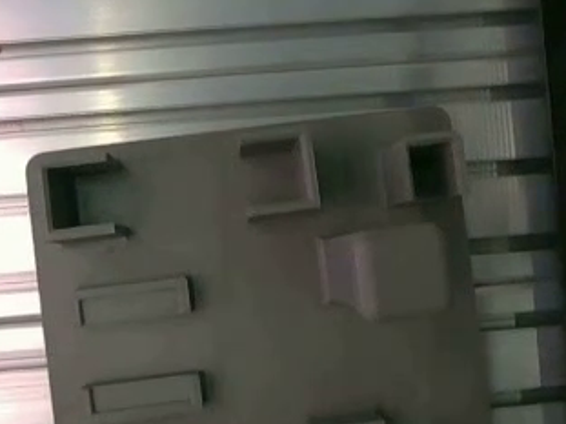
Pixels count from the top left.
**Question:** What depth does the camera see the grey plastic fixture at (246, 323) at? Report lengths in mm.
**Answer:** 359 mm

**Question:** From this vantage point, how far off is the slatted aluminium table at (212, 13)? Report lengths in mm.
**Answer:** 374 mm

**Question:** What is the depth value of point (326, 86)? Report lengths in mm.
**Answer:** 377 mm

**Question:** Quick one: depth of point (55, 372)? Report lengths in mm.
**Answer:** 349 mm

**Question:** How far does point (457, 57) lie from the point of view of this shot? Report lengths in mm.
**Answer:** 385 mm

